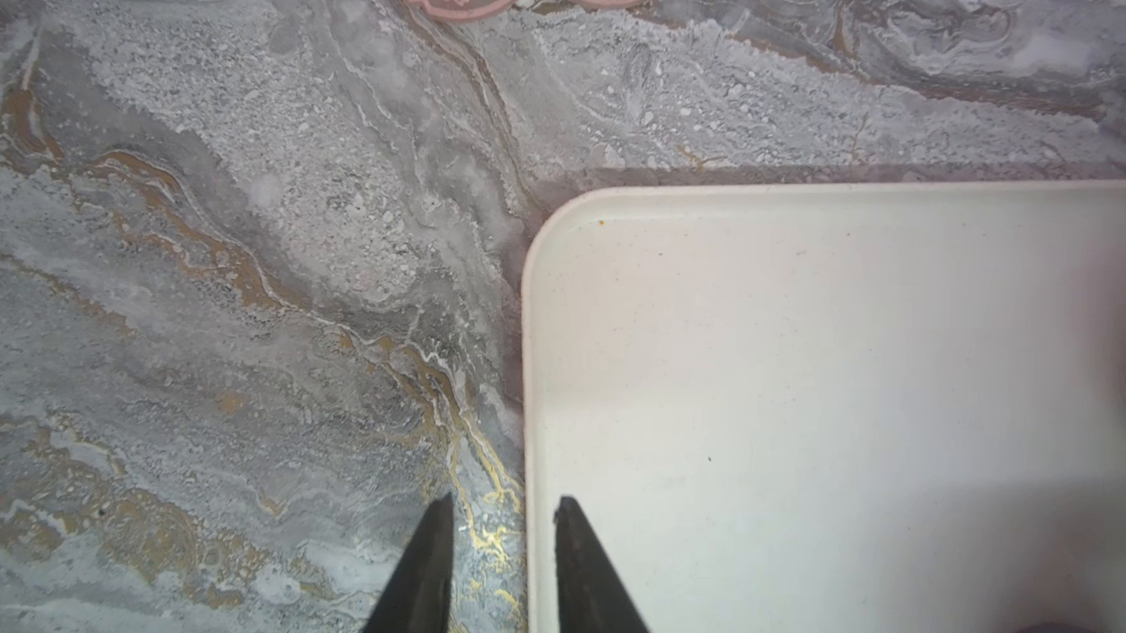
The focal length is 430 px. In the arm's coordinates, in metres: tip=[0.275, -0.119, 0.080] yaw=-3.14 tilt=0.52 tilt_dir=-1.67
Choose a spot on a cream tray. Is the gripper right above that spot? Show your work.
Cream tray: at (829, 362)
Going straight down, the gripper lands at: (490, 425)
Offset right in the image ≈ 0.133 m
Offset up in the image ≈ 0.021 m
Image right, in the arm's axes = (cos(yaw), sin(yaw)) = (cos(-3.14), sin(-3.14)) = (-1.000, -0.002)
Image up, in the arm's axes = (-sin(yaw), cos(yaw)) = (0.002, -1.000)
Move = offset right × image right + offset up × image up = 0.133 × (-1.000, -0.002) + 0.021 × (0.002, -1.000) = (-0.133, -0.021) m
New position = tip + move = (0.275, -0.119) + (-0.133, -0.021) = (0.142, -0.140) m
Distance to move = √((-0.133)² + (-0.021)²) = 0.135 m
Lined up (within 0.02 m)? 0.135 ≥ 0.02, so no
